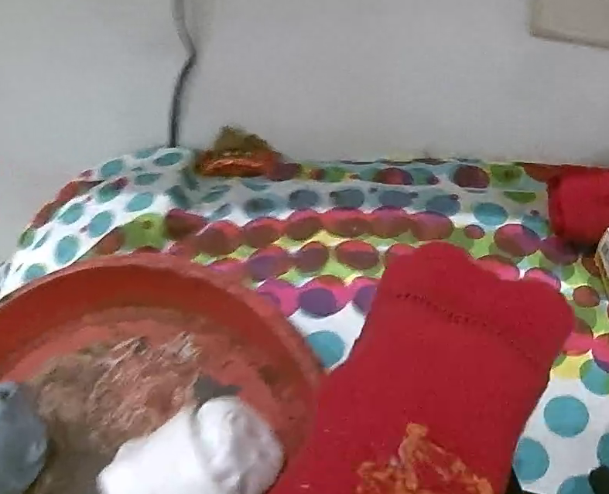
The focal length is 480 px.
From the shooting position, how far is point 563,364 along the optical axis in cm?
22.0

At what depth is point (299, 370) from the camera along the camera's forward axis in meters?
0.21

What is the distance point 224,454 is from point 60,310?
0.19 m

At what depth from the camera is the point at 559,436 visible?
0.19m

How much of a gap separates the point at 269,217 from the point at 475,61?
0.607ft

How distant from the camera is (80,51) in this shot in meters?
0.36

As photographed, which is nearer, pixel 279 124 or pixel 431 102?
pixel 431 102

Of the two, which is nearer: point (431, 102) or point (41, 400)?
point (41, 400)

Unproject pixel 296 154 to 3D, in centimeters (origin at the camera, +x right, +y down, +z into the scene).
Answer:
(-0.8, -7.8, 39.7)

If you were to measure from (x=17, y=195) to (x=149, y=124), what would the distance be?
0.763ft

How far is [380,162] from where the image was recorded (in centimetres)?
37.5

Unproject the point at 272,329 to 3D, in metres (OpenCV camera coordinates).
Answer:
(-0.016, 0.039, 0.224)

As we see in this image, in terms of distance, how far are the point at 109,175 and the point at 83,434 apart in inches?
8.91

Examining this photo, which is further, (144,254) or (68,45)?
(68,45)

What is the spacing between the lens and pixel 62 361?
11.15 inches

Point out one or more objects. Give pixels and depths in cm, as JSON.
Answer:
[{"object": "red tray", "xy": [119, 288], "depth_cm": 29.3}]

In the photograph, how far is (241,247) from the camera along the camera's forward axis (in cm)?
32.8

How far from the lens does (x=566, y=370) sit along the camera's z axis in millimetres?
217
